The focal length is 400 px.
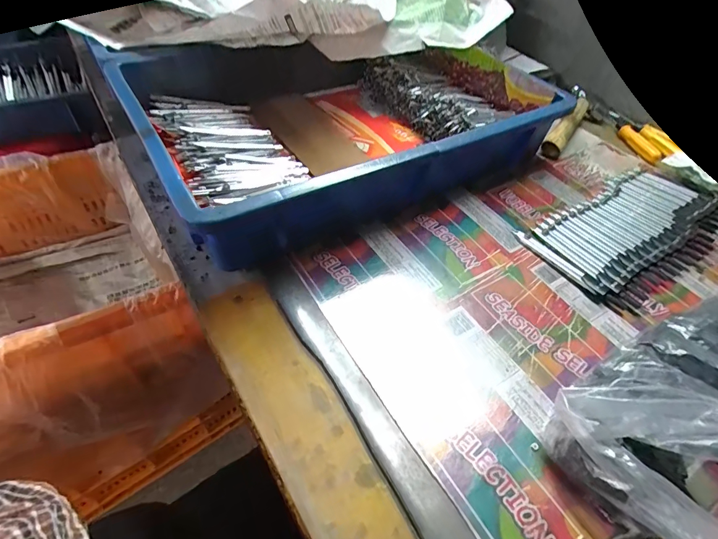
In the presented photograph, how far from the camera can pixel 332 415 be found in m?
0.263

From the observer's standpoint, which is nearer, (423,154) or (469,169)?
(423,154)

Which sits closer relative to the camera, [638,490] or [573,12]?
[638,490]

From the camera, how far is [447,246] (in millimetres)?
376

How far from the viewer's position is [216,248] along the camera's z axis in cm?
34.1

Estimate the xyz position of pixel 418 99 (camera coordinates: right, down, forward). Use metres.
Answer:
(0.073, -0.210, 0.490)

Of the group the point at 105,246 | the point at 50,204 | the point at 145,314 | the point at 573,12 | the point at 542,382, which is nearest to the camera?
the point at 542,382

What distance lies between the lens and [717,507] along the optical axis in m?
0.242

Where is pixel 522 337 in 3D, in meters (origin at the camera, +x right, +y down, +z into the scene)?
(0.129, 0.054, 0.314)

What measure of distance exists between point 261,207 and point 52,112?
639 millimetres

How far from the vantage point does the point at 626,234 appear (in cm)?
39.4

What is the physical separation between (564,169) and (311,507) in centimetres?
45.0

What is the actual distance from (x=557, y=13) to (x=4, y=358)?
2.702 feet

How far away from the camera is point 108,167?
65.5 centimetres

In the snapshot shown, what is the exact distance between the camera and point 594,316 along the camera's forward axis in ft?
1.096

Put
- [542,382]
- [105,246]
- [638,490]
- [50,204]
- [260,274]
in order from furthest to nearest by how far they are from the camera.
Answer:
[105,246] → [50,204] → [260,274] → [542,382] → [638,490]

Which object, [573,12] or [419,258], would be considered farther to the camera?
[573,12]

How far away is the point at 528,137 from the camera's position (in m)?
0.422

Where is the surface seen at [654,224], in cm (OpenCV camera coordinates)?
(30.2, -4.6, 40.5)

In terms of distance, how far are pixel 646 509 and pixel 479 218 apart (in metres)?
0.264

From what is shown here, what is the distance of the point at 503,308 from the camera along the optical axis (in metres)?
0.333

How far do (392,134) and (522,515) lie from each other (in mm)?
407

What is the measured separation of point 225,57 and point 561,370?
0.459 m
